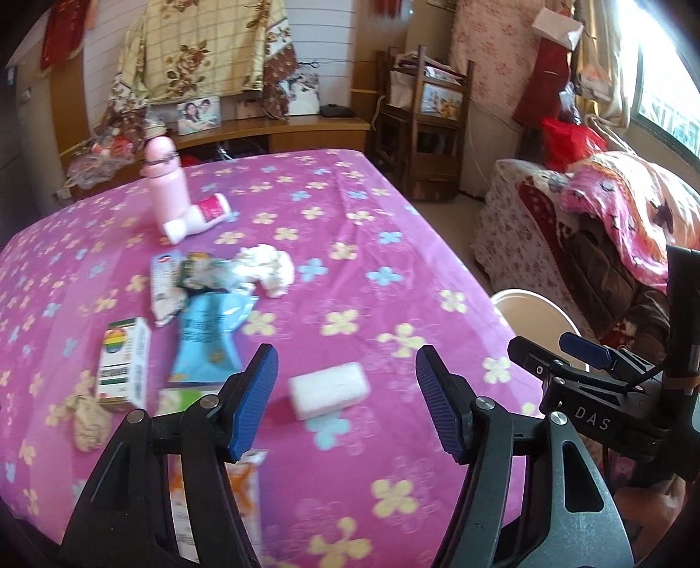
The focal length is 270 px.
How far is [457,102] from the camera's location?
46.21 inches

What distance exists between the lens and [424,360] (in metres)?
0.104

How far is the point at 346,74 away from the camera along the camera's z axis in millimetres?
1308

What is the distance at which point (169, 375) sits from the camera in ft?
0.721

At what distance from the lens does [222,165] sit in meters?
0.626

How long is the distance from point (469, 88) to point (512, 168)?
79.6cm

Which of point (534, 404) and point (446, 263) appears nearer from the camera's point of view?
point (534, 404)

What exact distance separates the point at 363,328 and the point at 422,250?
0.580 feet

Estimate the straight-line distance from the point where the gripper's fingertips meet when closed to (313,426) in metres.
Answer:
0.118

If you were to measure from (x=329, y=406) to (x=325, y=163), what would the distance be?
2.001ft

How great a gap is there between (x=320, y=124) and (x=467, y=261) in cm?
101.8

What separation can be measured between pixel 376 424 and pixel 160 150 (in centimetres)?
45.2

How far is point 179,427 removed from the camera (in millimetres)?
61

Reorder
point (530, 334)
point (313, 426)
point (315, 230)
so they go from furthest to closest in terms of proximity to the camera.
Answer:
point (530, 334)
point (315, 230)
point (313, 426)

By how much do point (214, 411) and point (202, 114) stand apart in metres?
1.642

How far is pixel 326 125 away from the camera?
1.254 meters

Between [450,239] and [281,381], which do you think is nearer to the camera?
[281,381]

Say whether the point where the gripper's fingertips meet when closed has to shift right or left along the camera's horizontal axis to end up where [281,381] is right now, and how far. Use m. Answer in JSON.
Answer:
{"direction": "left", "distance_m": 0.060}

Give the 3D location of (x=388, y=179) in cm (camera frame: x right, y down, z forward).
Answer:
(27.6, -69.5, 166.2)

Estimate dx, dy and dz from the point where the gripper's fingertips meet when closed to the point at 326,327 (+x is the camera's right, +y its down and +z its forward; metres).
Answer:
(-0.021, 0.010, 0.153)

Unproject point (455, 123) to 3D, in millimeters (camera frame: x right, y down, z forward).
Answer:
(627, -934, 1255)

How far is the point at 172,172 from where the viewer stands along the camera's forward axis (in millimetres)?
327

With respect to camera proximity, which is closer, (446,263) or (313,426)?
(313,426)

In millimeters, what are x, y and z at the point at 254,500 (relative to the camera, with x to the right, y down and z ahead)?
(-61, 143, 129)

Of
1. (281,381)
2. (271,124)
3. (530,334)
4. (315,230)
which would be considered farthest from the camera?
(271,124)

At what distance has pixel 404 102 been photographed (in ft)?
4.009

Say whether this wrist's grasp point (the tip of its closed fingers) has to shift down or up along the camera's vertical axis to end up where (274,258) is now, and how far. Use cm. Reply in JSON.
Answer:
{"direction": "up", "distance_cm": 6.9}
